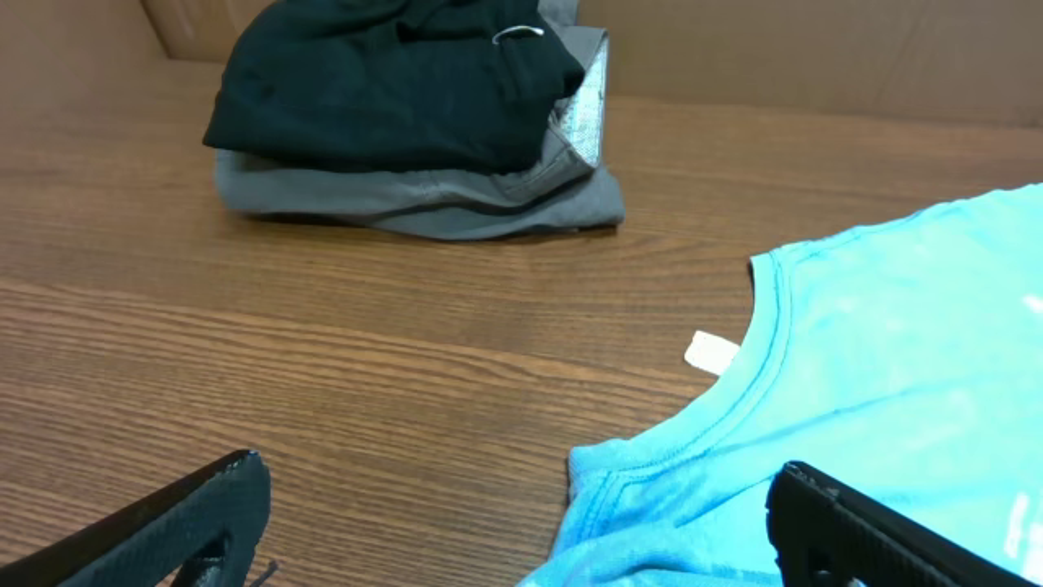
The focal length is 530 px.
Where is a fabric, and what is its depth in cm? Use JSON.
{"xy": [370, 83], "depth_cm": 32.5}
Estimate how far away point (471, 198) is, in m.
0.33
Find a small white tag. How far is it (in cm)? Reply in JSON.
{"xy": [711, 351], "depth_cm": 28.2}
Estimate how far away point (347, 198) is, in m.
0.33
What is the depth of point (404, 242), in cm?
35.1
